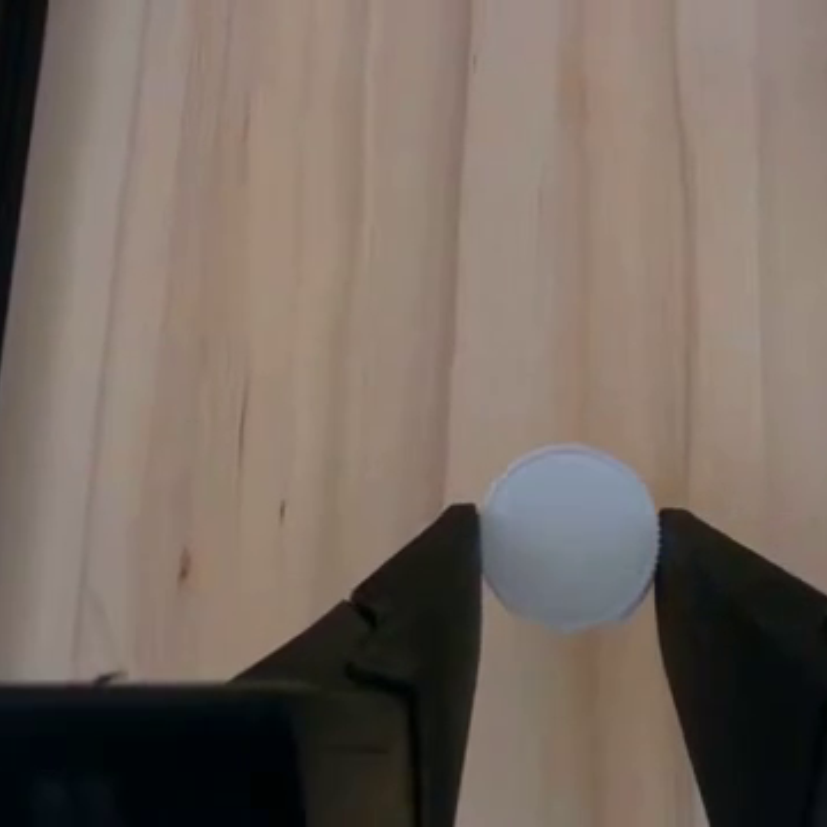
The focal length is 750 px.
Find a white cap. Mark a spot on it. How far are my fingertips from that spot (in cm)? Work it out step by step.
Where the fingertips would meet: pixel (582, 551), depth ≈ 11.0 cm
White cap: pixel (570, 524), depth ≈ 10.5 cm
Forward = object depth - fingertip depth = 10.5 - 11.0 = -0.5 cm
Right of the fingertips ≈ -0.2 cm
Down from the fingertips ≈ -0.4 cm
Straight-line distance = √(forward² + right² + down²) = √((-0.5)² + (-0.2)² + (-0.4)²) = 0.7 cm
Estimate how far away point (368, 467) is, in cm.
17.5
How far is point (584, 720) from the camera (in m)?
0.157
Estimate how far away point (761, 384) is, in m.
0.159
